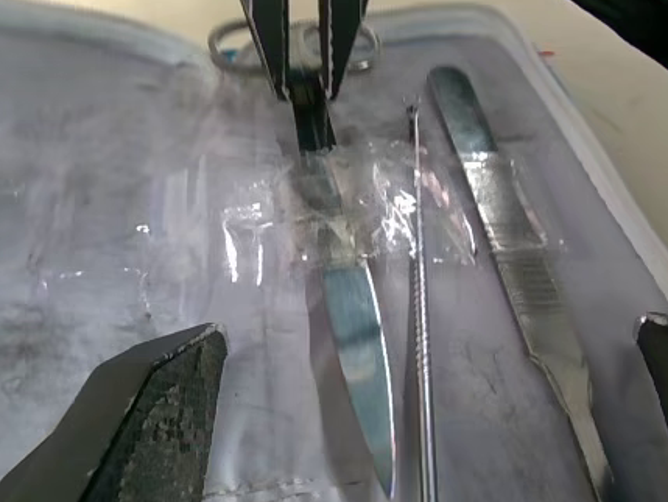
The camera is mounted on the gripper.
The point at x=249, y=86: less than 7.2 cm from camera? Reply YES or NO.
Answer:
NO
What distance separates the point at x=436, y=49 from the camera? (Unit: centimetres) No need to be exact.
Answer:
18 cm
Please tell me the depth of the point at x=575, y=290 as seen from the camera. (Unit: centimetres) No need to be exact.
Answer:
11 cm
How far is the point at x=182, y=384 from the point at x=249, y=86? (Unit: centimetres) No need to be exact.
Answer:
11 cm
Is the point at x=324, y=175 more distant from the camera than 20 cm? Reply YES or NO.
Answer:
NO
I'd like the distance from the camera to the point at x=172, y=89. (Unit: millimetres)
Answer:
168 mm
